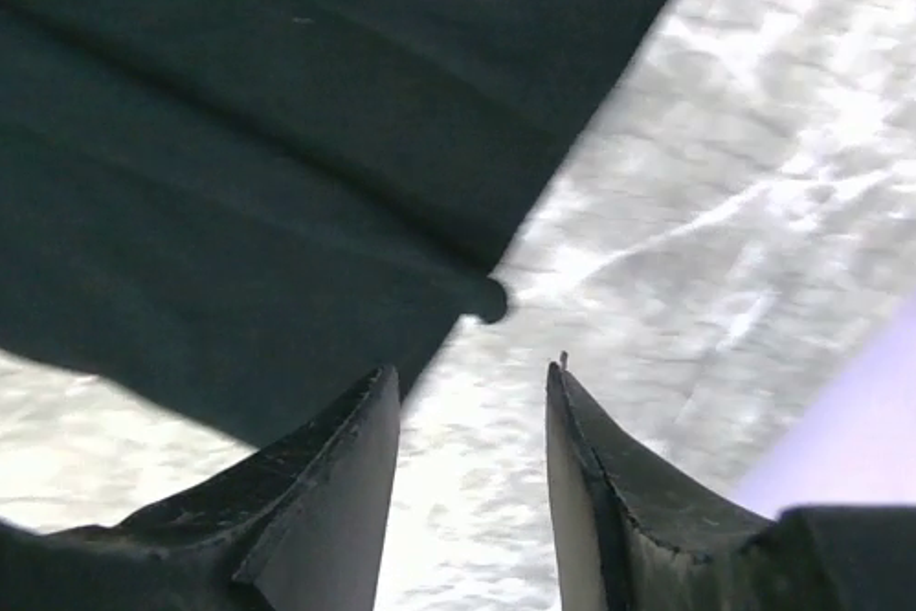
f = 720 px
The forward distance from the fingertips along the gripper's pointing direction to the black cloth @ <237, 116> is nine centimetres.
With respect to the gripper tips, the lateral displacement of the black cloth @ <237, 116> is seven centimetres left.
